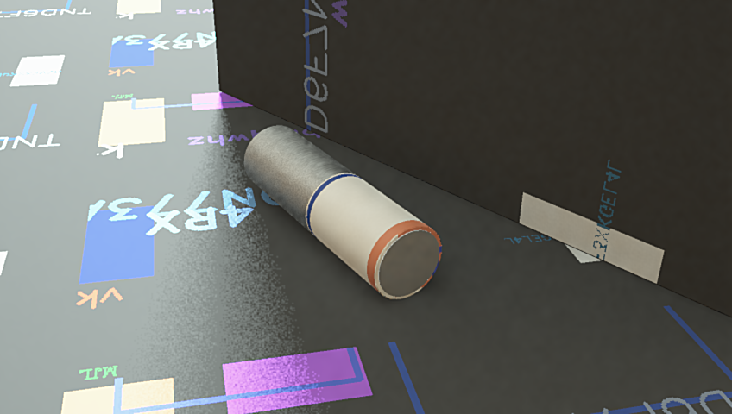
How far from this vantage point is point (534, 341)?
0.559 ft

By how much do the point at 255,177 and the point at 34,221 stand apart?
58 mm

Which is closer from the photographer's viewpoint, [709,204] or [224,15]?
[709,204]

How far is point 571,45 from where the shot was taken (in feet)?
0.60

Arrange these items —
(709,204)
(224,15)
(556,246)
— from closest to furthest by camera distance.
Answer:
1. (709,204)
2. (556,246)
3. (224,15)

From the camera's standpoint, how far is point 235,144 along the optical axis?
0.26 m

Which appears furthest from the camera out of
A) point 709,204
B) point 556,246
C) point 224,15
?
point 224,15

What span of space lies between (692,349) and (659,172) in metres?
0.04

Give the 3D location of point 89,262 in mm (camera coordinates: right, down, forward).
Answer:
(-66, 13, 194)

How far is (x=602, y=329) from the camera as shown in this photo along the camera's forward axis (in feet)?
0.57

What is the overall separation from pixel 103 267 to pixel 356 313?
2.45 inches

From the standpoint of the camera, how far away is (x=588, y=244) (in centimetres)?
19.9

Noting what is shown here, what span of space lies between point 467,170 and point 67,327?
0.11m

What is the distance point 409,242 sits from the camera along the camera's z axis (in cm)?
17.6

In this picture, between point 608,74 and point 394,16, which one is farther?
point 394,16

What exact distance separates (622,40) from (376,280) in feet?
0.24

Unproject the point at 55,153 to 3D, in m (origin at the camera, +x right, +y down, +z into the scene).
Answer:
(-0.094, -0.016, 0.247)

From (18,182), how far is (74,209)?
0.083 feet

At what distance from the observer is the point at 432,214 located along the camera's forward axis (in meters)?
0.22

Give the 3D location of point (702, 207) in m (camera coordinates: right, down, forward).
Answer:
(0.072, 0.000, 0.174)

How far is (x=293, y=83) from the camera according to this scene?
0.26 metres

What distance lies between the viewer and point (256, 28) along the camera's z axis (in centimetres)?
26.5

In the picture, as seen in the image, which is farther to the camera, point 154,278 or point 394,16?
point 394,16
